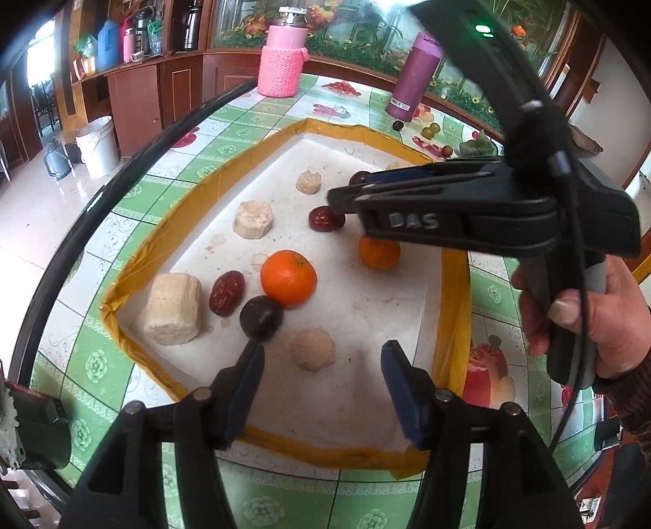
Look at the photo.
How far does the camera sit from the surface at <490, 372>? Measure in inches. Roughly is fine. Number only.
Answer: 7
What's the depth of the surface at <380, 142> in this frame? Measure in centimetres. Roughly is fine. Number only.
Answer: 25
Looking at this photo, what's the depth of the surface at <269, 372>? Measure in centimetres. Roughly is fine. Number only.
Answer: 13
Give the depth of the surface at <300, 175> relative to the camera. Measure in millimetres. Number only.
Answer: 237
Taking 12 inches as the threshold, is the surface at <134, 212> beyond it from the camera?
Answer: no
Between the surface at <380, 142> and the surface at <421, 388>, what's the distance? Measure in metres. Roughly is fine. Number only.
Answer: 0.27
